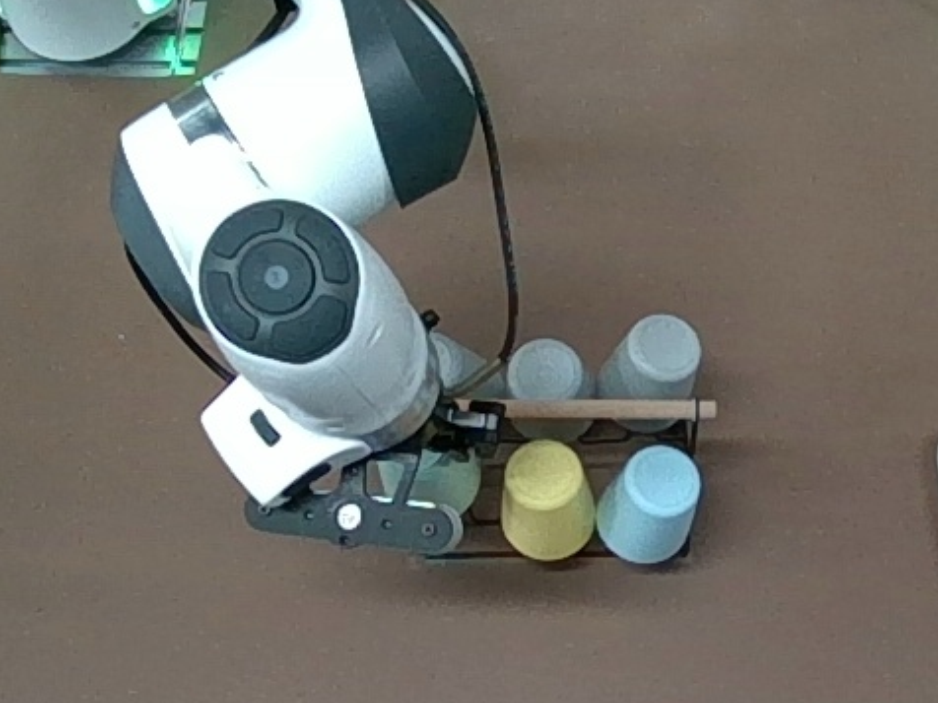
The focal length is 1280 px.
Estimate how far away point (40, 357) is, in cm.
116.9
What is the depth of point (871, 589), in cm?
110.0
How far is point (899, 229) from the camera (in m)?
1.21
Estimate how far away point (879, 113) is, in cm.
125.2
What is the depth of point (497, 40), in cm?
126.6
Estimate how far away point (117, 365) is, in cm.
116.3
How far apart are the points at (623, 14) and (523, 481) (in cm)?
58.1
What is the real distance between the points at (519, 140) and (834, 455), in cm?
43.0
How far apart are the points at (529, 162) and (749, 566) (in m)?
0.45
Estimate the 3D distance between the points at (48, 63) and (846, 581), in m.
0.93
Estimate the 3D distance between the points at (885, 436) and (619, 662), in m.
0.31
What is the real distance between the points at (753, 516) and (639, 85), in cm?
45.2
